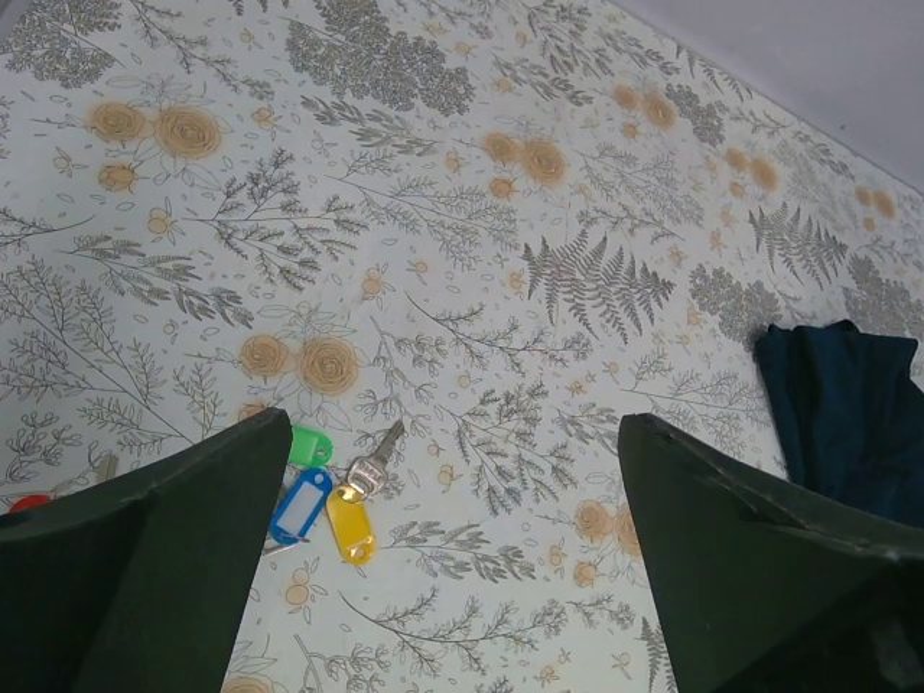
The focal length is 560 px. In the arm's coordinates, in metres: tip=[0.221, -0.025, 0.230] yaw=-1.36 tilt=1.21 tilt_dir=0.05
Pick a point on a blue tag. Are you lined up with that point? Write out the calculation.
Blue tag: pixel (299, 508)
Going straight down, the gripper lands at: (317, 483)
Offset right in the image ≈ -0.009 m
Offset up in the image ≈ -0.015 m
Image right, in the arm's axes = (cos(yaw), sin(yaw)) = (cos(-1.36), sin(-1.36)) = (0.209, -0.978)
Image up, in the arm's axes = (-sin(yaw), cos(yaw)) = (0.978, 0.209)
Move = offset right × image right + offset up × image up = -0.009 × (0.209, -0.978) + (-0.015) × (0.978, 0.209) = (-0.017, 0.006) m
Goal = tip + move = (0.221, -0.025) + (-0.017, 0.006) = (0.204, -0.019) m
Length of the move = √((-0.017)² + 0.006²) = 0.018 m
Lined up (within 0.02 m)? 0.018 < 0.02, so yes
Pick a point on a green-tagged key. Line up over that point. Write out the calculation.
Green-tagged key: pixel (312, 448)
Going straight down, the gripper lands at: (317, 483)
Offset right in the image ≈ -0.005 m
Offset up in the image ≈ 0.020 m
Image right, in the arm's axes = (cos(yaw), sin(yaw)) = (cos(-1.36), sin(-1.36)) = (0.209, -0.978)
Image up, in the arm's axes = (-sin(yaw), cos(yaw)) = (0.978, 0.209)
Move = offset right × image right + offset up × image up = -0.005 × (0.209, -0.978) + 0.020 × (0.978, 0.209) = (0.019, 0.009) m
Goal = tip + move = (0.221, -0.025) + (0.019, 0.009) = (0.240, -0.016) m
Length of the move = √(0.019² + 0.009²) = 0.021 m
Already lined up (within 0.02 m)? 0.021 ≥ 0.02, so no
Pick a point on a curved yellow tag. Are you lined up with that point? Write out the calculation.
Curved yellow tag: pixel (348, 516)
Going straight down, the gripper lands at: (317, 483)
Offset right in the image ≈ 0.020 m
Offset up in the image ≈ -0.020 m
Image right, in the arm's axes = (cos(yaw), sin(yaw)) = (cos(-1.36), sin(-1.36)) = (0.209, -0.978)
Image up, in the arm's axes = (-sin(yaw), cos(yaw)) = (0.978, 0.209)
Move = offset right × image right + offset up × image up = 0.020 × (0.209, -0.978) + (-0.020) × (0.978, 0.209) = (-0.015, -0.024) m
Goal = tip + move = (0.221, -0.025) + (-0.015, -0.024) = (0.206, -0.049) m
Length of the move = √((-0.015)² + (-0.024)²) = 0.028 m
Lined up (within 0.02 m)? 0.028 ≥ 0.02, so no
